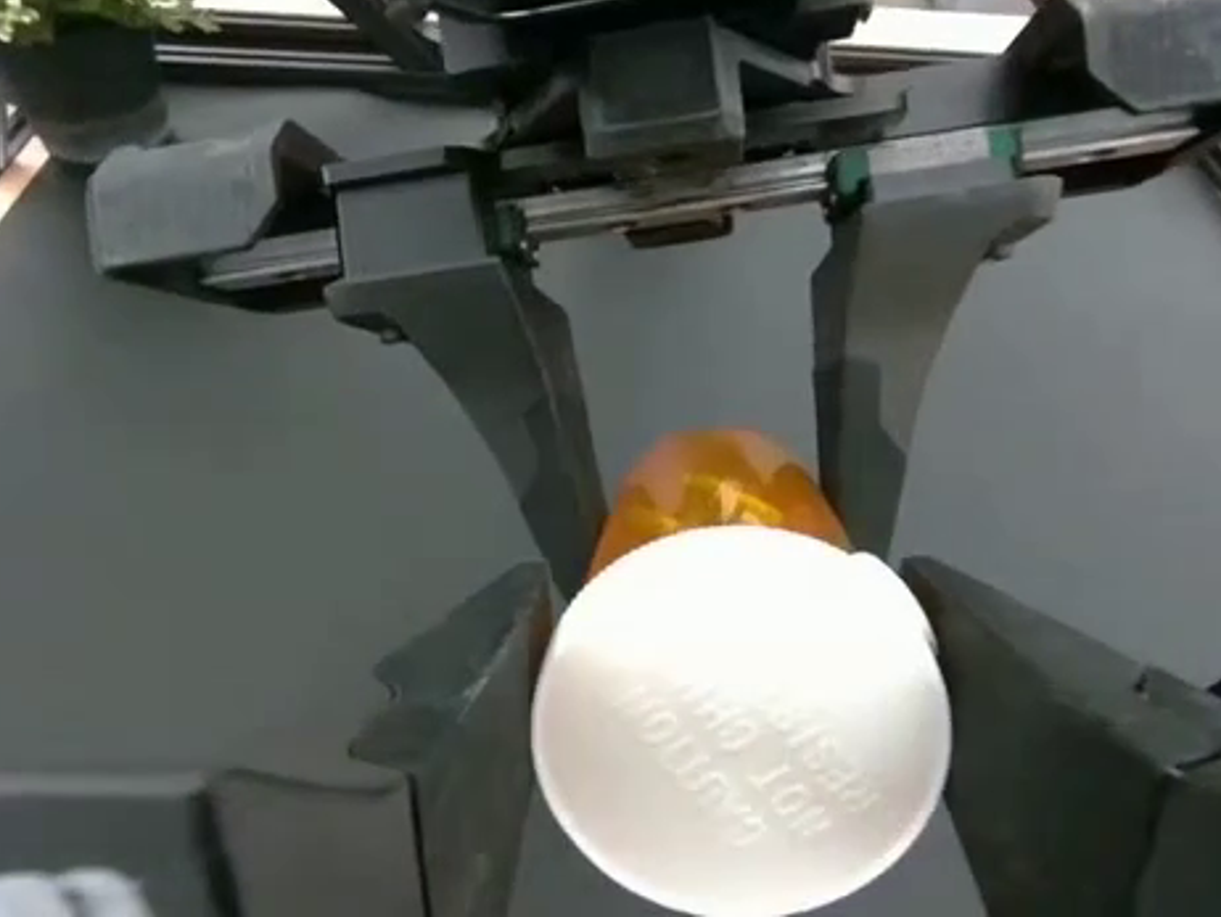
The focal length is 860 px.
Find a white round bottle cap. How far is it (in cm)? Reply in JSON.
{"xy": [743, 714], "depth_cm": 8.3}
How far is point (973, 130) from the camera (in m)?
0.133
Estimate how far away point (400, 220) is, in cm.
13.0
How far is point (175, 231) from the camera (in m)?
0.128
